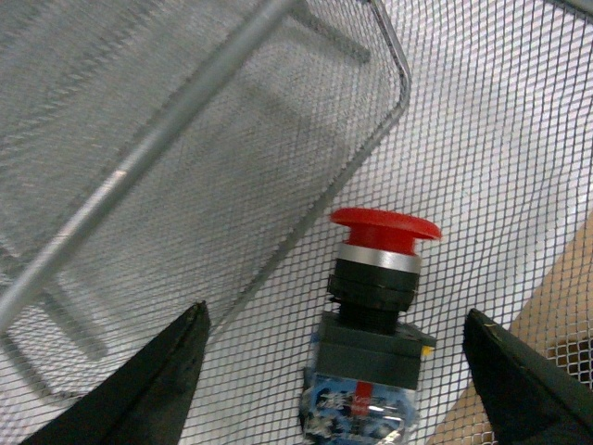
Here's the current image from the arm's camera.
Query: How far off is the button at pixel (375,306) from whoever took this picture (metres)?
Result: 0.115 m
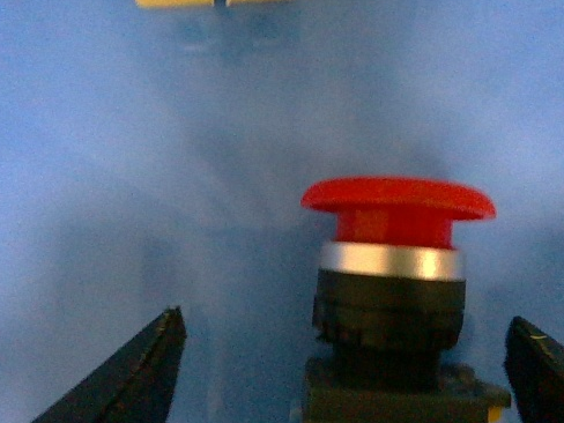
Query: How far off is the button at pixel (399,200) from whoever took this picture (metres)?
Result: 0.084 m
